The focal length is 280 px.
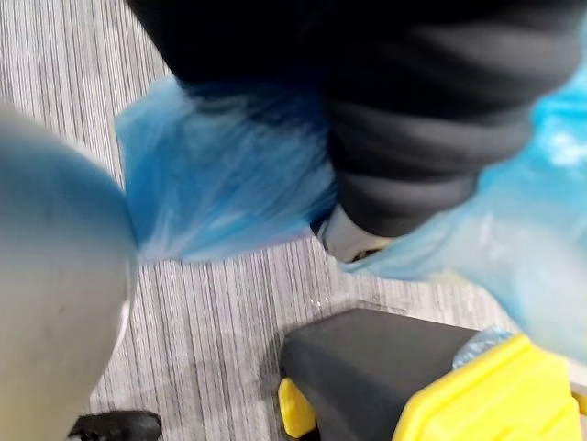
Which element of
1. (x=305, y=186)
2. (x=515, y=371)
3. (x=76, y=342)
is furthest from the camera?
(x=515, y=371)

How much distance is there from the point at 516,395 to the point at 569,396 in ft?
0.413

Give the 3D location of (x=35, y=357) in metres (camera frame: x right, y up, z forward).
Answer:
(-0.114, -0.055, 0.117)

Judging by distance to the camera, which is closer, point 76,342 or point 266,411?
point 76,342

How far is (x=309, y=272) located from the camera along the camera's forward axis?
67.3cm

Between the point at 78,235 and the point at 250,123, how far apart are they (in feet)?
0.331

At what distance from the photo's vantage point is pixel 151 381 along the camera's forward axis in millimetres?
518

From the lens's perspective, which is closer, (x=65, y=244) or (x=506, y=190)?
(x=506, y=190)

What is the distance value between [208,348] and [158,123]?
56.0 cm

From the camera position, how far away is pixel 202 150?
0.097 metres

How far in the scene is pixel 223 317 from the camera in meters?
0.580

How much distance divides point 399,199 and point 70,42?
0.692m

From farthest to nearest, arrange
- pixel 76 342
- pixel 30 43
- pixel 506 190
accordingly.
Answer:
pixel 30 43
pixel 76 342
pixel 506 190

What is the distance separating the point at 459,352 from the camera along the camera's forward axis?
1.178 feet

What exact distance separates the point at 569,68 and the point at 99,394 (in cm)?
67.0

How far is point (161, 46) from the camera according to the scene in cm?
6.8

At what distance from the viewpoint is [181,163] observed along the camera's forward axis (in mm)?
102

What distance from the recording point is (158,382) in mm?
523

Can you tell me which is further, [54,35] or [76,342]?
[54,35]

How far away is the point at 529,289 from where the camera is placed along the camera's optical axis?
0.328ft

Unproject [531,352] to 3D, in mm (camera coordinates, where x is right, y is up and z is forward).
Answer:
(278, -151, 336)

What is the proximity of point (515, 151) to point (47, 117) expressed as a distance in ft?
2.154

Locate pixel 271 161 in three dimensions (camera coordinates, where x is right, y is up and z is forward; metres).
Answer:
(-0.011, 0.023, 0.096)
